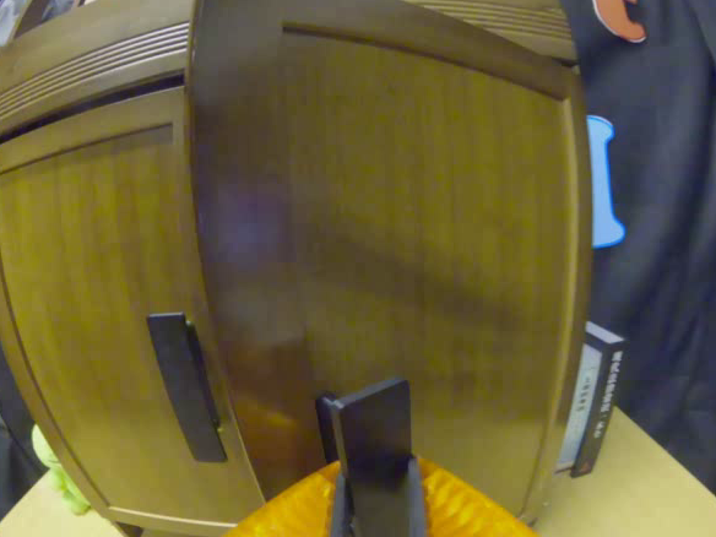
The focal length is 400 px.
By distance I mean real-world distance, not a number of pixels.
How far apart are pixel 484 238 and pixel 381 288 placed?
54 mm

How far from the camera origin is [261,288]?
12.0cm

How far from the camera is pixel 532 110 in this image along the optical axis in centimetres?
16.6

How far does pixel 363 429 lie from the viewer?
0.375 feet

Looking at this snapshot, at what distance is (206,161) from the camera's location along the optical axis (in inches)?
4.12

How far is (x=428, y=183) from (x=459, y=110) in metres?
0.039

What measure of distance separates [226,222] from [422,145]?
8.1 cm

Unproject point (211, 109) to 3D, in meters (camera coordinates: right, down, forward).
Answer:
(-0.043, -0.054, 0.103)

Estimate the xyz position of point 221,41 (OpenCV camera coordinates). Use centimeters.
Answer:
(-4.2, -8.0, 9.7)

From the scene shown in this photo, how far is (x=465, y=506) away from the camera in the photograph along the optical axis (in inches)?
3.75

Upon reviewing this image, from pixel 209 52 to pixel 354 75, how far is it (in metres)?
0.055

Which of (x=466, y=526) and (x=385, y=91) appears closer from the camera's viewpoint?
(x=466, y=526)

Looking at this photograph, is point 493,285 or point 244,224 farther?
point 493,285

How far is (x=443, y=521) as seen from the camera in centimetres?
9.0

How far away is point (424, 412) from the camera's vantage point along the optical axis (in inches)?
6.35

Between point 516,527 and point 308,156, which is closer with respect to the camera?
point 516,527

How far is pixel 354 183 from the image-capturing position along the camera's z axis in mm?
136

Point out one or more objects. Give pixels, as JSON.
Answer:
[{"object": "bench", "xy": [645, 513]}]
